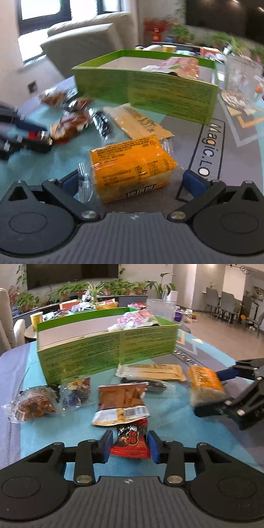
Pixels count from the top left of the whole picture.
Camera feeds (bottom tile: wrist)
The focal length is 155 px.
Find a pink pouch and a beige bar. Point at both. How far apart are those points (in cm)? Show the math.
Pink pouch: at (137, 320), depth ≈ 26.4 cm
Beige bar: at (151, 371), depth ≈ 25.3 cm
Difference across the image ≈ 10.5 cm
Depth difference = 26.4 - 25.3 = 1.1 cm
Straight-line distance = sqrt(difference across the image^2 + depth difference^2) = sqrt(10.5^2 + 1.1^2) = 10.6 cm
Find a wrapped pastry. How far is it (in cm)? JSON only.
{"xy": [32, 404], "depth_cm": 16.1}
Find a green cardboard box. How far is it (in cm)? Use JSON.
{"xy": [108, 354], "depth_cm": 25.5}
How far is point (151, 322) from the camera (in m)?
0.26
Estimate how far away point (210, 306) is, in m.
3.49
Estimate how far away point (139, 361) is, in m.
0.30
